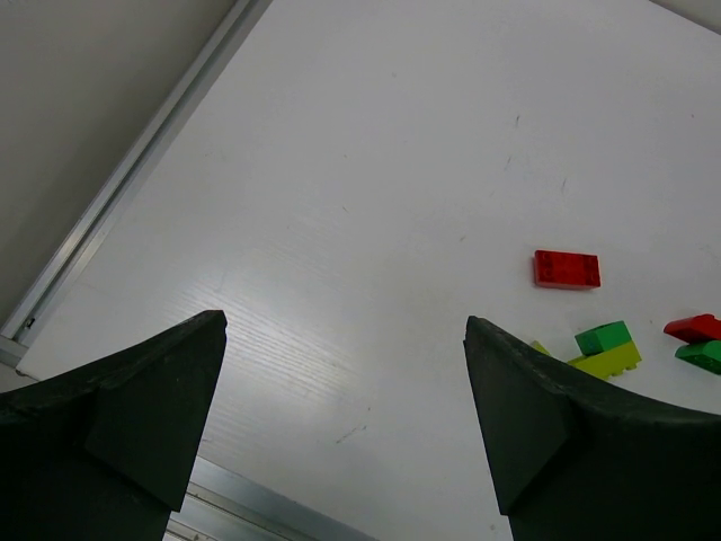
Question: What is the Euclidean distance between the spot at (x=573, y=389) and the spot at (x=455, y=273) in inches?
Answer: 13.3

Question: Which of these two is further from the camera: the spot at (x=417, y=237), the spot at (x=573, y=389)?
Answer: spot at (x=417, y=237)

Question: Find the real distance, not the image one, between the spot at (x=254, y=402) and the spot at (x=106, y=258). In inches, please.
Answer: 7.0

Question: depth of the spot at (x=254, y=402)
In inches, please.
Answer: 14.3

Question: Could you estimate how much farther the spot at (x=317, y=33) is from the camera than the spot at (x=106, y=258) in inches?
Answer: 3.7

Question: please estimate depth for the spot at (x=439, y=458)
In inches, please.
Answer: 14.6

